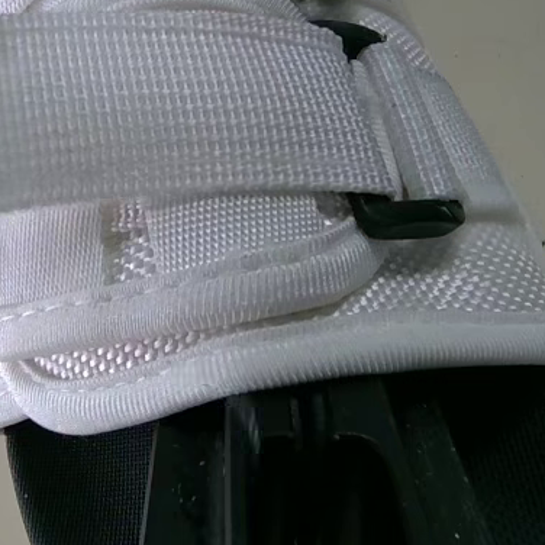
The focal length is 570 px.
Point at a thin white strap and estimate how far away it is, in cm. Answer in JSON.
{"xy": [32, 109], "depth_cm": 6.3}
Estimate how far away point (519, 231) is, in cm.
8.0
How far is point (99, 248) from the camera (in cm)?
6.9
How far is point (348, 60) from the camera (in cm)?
7.9
